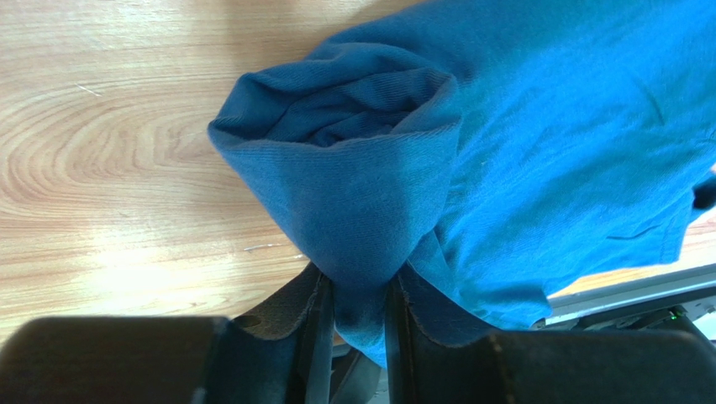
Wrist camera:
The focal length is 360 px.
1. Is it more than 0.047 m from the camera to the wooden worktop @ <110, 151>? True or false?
true
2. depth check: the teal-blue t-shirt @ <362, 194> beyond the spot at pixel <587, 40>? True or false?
false
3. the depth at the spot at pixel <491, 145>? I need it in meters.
0.146 m
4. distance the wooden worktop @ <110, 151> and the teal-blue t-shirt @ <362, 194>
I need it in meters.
0.083 m
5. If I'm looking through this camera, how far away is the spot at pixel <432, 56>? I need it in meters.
0.116 m
